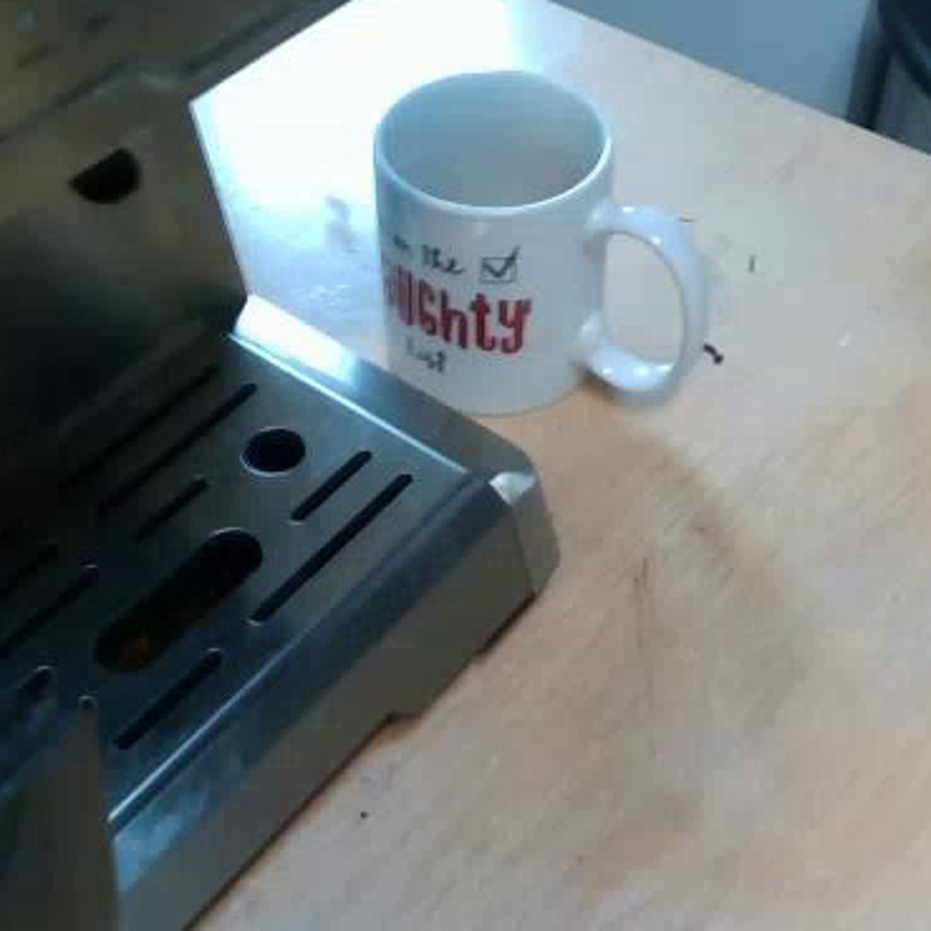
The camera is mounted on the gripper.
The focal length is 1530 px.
Query: Starting at the middle of the photo, does the path to the espresso machine @ <79, 556> head towards or away from the left border?
Result: towards
Query: If the espresso machine @ <79, 556> slid sideways at a constant speed, which way, right or left, would get it out of the photo sooner?
Result: left
